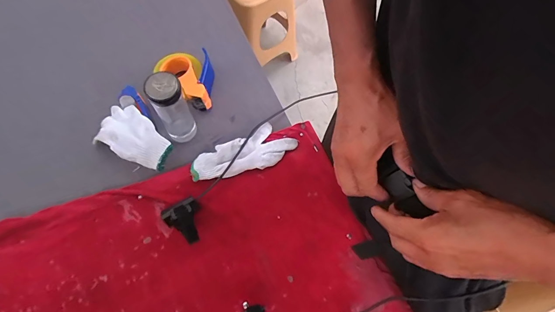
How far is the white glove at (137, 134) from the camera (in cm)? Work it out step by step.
Endpoints: (102, 119), (167, 155)
Actual size ~ 16.1 cm
Size in the image = sqrt((167 - 102)**2 + (155 - 119)**2) = 74 px
Focal length ~ 310 px
Distance = focal length * actual size / size in the image = 310 * 16.1 / 74 = 67.4 cm
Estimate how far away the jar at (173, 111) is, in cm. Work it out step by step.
Endpoints: (152, 73), (191, 139)
Actual size ~ 16.1 cm
Size in the image = sqrt((191 - 152)**2 + (139 - 73)**2) = 77 px
Distance = focal length * actual size / size in the image = 310 * 16.1 / 77 = 64.8 cm
